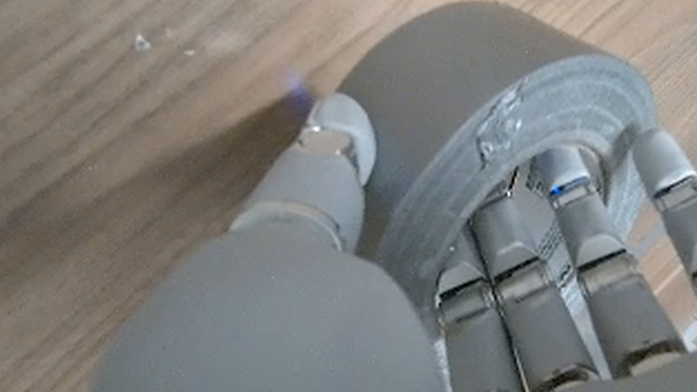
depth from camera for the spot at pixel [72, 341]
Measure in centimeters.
16.7 cm
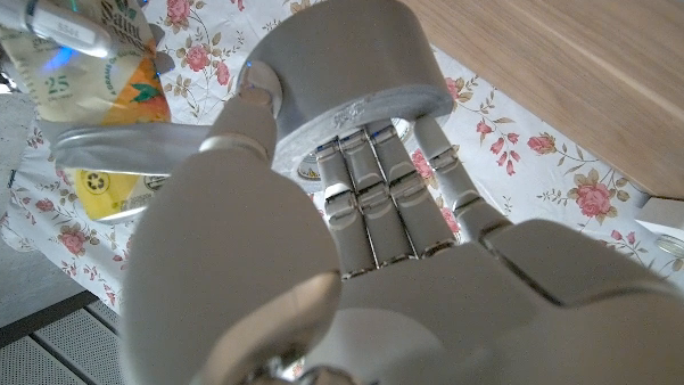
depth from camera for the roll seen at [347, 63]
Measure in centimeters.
10.3 cm
